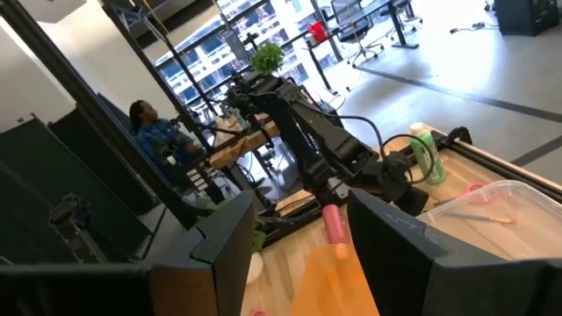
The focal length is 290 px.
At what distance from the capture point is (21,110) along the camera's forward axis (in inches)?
126.84

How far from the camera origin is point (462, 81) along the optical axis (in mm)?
2765

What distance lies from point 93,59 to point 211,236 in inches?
191.00

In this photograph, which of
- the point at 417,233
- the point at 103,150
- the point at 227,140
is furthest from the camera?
the point at 103,150

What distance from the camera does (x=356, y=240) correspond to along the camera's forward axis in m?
0.10

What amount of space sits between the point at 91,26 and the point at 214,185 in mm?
3539

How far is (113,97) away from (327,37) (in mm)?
3228

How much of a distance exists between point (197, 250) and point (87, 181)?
145.94 inches

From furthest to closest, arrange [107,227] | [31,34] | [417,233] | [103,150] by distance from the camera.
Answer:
[103,150], [107,227], [31,34], [417,233]

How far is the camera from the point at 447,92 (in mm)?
2722

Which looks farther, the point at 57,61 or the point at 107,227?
the point at 107,227

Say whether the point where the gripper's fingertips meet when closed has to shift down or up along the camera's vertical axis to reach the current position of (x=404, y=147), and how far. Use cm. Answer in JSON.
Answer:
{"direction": "up", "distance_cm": 4.4}

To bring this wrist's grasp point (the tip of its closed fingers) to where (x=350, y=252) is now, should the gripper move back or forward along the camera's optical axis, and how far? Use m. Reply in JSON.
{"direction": "forward", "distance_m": 0.536}

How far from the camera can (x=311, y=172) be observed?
2.509 ft

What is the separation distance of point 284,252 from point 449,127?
2.05 meters

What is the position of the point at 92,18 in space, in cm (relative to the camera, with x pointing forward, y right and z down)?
(388.5, -256.6, -188.0)

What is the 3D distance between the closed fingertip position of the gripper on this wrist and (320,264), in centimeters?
59.4

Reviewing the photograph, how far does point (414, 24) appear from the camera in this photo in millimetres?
4480

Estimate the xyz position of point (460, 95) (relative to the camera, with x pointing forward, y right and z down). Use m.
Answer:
(2.579, 1.641, -0.552)

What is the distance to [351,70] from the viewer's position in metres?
4.77

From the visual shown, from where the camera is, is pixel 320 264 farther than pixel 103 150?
No

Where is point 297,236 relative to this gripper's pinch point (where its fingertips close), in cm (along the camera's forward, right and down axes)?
(71.1, 3.9, 21.2)

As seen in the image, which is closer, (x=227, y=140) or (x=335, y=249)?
(x=335, y=249)

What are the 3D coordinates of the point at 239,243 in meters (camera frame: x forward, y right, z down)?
(0.078, -0.011, 0.024)

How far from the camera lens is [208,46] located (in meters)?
4.15

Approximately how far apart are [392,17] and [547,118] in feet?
10.67

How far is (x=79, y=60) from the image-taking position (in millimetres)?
3915
